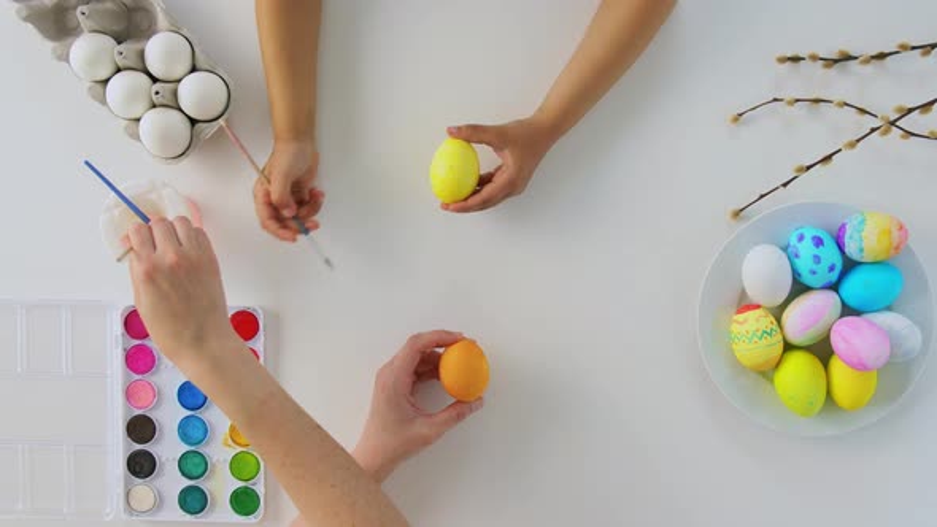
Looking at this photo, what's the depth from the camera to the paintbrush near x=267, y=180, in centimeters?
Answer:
The paintbrush near x=267, y=180 sits about 100.2 cm away.
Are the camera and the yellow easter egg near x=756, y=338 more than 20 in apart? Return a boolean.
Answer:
True
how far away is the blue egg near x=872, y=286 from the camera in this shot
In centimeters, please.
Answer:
Its depth is about 97.6 cm.
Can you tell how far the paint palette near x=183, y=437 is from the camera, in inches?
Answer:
That's 40.5 in.
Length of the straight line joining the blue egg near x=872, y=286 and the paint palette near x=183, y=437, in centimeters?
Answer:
That's roughly 60.6 cm.
